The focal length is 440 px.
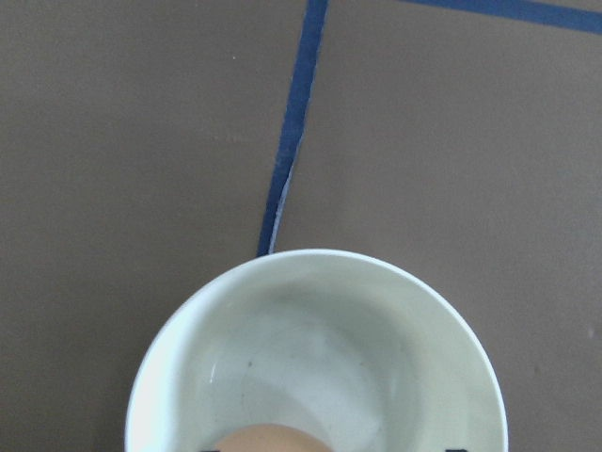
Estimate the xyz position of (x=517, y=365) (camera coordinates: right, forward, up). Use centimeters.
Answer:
(9.2, 18.6, -5.8)

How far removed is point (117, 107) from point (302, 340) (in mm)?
133

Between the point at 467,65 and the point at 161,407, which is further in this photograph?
the point at 467,65

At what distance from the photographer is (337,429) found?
181 millimetres

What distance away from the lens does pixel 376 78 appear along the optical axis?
19.7cm

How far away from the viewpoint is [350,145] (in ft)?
0.64

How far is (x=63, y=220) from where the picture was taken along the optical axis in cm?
19.5

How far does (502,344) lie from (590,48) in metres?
0.14

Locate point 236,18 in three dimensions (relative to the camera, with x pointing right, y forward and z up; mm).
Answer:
(-30, 200, 96)

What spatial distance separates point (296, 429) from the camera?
18.1 cm

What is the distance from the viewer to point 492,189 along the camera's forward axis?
192 mm

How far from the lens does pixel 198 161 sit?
19.6 cm

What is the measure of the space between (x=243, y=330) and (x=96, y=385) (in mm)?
70

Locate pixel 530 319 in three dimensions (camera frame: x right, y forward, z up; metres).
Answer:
(0.098, 0.187, -0.039)

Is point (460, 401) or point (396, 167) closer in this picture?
point (460, 401)

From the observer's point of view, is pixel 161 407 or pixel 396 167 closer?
pixel 161 407

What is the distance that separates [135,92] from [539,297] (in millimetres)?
200

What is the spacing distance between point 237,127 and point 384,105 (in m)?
0.07

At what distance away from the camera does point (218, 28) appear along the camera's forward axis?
0.20 meters

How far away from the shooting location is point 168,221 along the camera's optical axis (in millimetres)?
194

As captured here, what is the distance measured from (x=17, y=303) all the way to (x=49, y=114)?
0.283 ft
